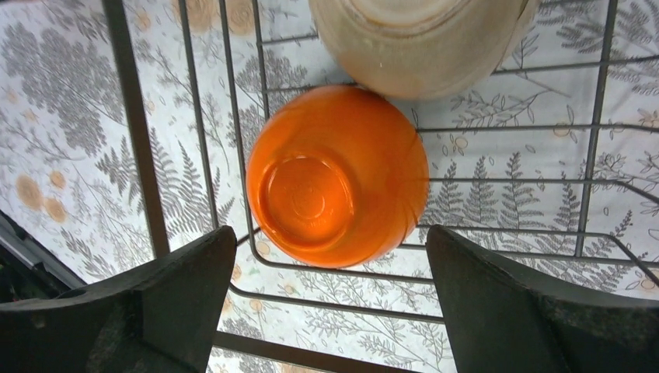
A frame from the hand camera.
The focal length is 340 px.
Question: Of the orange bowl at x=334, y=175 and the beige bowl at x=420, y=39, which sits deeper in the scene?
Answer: The orange bowl

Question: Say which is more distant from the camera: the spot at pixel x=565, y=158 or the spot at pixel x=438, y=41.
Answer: The spot at pixel x=565, y=158

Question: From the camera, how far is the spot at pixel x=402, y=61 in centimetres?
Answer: 14.2 centimeters

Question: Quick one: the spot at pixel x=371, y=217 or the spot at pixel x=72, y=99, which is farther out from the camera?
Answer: The spot at pixel x=72, y=99

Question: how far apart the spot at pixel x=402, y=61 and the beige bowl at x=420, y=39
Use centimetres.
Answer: 1.2 centimeters

